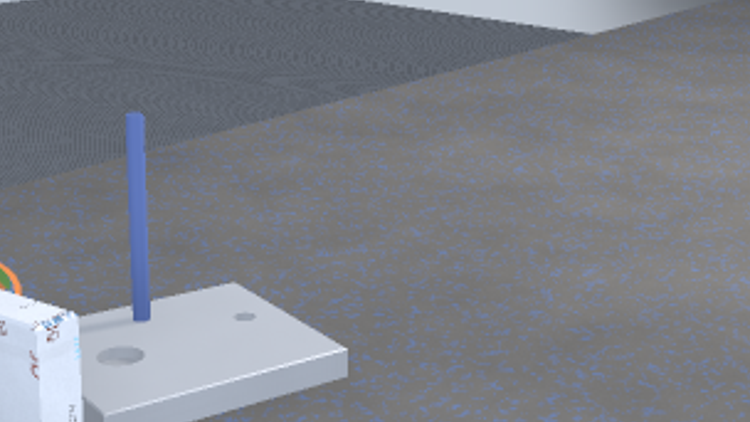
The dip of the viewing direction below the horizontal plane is 18 deg.
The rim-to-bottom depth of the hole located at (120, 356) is 0.4cm.
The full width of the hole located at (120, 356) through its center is 1.4cm.
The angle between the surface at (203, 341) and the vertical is 90 deg.
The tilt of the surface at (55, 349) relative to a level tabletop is 90 deg.
